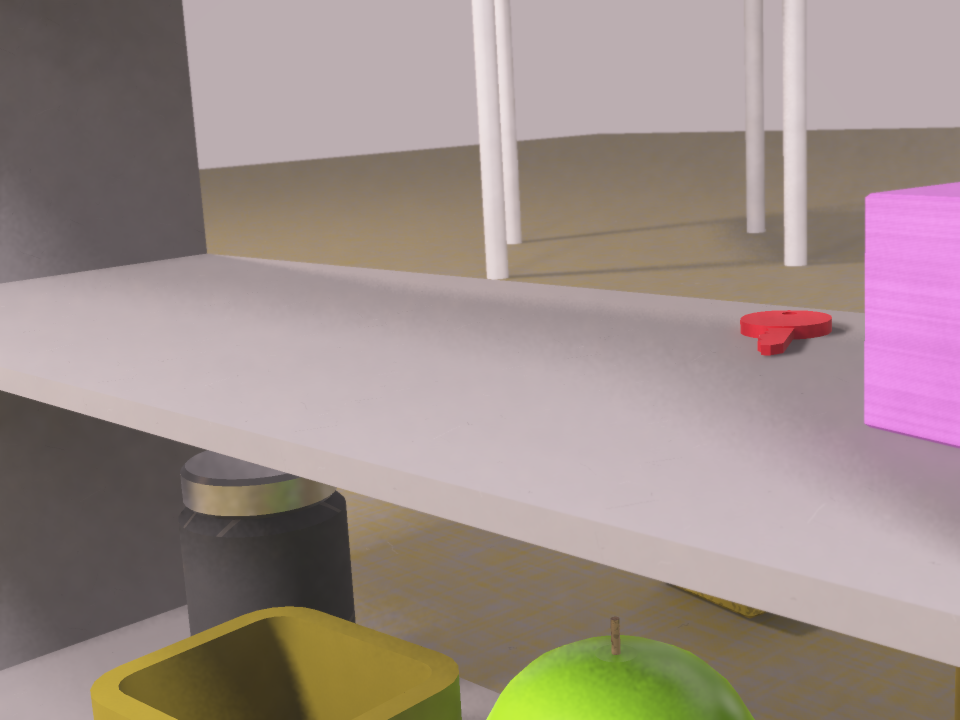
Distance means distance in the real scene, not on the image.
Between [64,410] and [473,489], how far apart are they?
0.380 meters

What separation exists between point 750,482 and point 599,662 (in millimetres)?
151

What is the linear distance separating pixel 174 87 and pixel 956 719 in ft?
1.333

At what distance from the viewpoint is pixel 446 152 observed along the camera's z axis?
539.2cm

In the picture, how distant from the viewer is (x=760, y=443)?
235mm

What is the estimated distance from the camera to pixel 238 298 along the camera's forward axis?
1.473 feet

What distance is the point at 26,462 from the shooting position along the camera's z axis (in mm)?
543

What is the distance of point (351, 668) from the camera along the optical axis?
407mm

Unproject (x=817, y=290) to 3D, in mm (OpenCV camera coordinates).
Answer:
(375, -77, 1429)

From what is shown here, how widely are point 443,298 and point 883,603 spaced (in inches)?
10.71

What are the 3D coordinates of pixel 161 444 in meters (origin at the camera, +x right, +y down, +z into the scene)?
(-0.146, 0.039, 0.588)

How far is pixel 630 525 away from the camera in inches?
7.68

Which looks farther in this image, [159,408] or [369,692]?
[369,692]

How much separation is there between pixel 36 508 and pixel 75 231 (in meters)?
0.119

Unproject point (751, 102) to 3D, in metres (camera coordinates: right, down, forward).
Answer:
(0.412, -0.391, 1.953)

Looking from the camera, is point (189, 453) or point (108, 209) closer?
point (108, 209)

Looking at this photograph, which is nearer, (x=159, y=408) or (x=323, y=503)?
(x=159, y=408)

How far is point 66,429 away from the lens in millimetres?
554

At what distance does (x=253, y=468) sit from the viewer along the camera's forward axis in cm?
46.6

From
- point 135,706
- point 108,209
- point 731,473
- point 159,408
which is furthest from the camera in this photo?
point 108,209

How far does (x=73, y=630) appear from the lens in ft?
1.860

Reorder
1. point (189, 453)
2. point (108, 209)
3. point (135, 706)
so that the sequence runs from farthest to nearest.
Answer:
point (189, 453), point (108, 209), point (135, 706)

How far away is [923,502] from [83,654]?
44.5 cm
